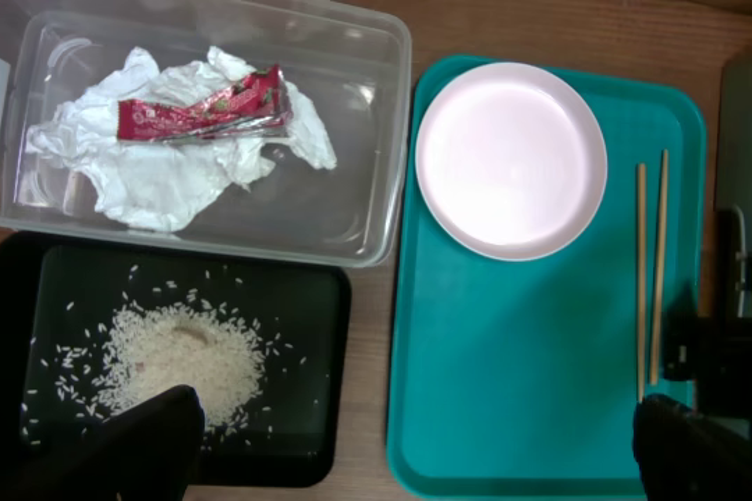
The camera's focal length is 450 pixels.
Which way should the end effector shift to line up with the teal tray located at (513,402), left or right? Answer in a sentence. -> Aligning the TCP with the teal tray located at (513,402) requires a shift to the right.
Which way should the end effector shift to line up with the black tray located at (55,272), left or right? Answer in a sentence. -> Aligning the TCP with the black tray located at (55,272) requires a shift to the left.
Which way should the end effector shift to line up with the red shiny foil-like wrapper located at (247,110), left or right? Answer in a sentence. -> Aligning the TCP with the red shiny foil-like wrapper located at (247,110) requires a shift to the left.
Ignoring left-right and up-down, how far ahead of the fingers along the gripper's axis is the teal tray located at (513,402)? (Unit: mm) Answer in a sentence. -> Looking down the gripper's axis, the fingertips are behind the teal tray located at (513,402) by 257 millimeters.
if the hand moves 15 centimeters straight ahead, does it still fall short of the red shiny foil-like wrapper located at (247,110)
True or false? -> true
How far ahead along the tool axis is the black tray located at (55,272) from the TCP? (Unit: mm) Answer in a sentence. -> The along-axis distance from the fingertips to the black tray located at (55,272) works out to 259 millimeters.
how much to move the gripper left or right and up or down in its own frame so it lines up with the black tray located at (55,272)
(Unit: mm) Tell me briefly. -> Move 309 millimeters left and 109 millimeters down.
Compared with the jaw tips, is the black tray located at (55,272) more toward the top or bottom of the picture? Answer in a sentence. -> The black tray located at (55,272) is nearer the top of the picture than the jaw tips.
